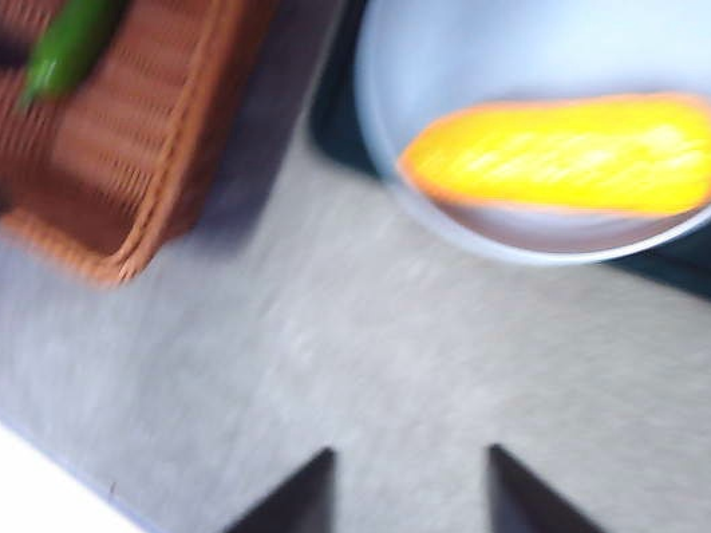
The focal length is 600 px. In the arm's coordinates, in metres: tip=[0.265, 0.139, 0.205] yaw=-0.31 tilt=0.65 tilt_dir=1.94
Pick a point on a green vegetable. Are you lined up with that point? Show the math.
Green vegetable: pixel (70, 48)
Spot straight below the gripper: (570, 424)
Offset right in the picture ≈ -0.286 m
Offset up in the picture ≈ 0.221 m
Picture right, in the arm's axes = (cos(yaw), sin(yaw)) = (cos(-0.31), sin(-0.31)) = (0.952, -0.305)
Picture up, in the arm's axes = (-sin(yaw), cos(yaw)) = (0.305, 0.952)
Move = offset right * picture right + offset up * picture up = -0.286 * (0.952, -0.305) + 0.221 * (0.305, 0.952) = (-0.205, 0.298) m
Target = tip + move = (0.265, 0.139) + (-0.205, 0.298) = (0.060, 0.437) m
Distance to move = sqrt((-0.205)^2 + 0.298^2) = 0.362 m
Lined up (within 0.02 m)? 0.362 >= 0.02, so no
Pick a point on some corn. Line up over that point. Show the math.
Corn: pixel (571, 153)
Spot straight below the gripper: (570, 424)
Offset right in the picture ≈ 0.012 m
Offset up in the picture ≈ 0.111 m
Picture right, in the arm's axes = (cos(yaw), sin(yaw)) = (cos(-0.31), sin(-0.31)) = (0.952, -0.305)
Picture up, in the arm's axes = (-sin(yaw), cos(yaw)) = (0.305, 0.952)
Move = offset right * picture right + offset up * picture up = 0.012 * (0.952, -0.305) + 0.111 * (0.305, 0.952) = (0.045, 0.102) m
Target = tip + move = (0.265, 0.139) + (0.045, 0.102) = (0.310, 0.241) m
Distance to move = sqrt(0.045^2 + 0.102^2) = 0.111 m
Already lined up (within 0.02 m)? 0.111 >= 0.02, so no
